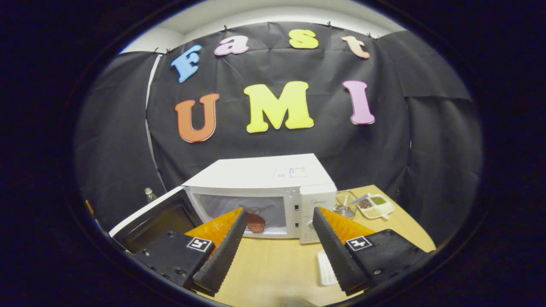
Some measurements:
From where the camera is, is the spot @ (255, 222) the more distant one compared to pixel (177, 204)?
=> yes
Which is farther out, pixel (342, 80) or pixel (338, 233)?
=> pixel (342, 80)
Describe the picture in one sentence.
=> A fisheye view shows two black and orange gripper fingers in front of an open white microwave on a table, with colourful letters spelling "Fast UMI" on a black curtain behind.
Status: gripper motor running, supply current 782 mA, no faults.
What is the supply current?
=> 782 mA
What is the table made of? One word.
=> Wood
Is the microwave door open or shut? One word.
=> Open
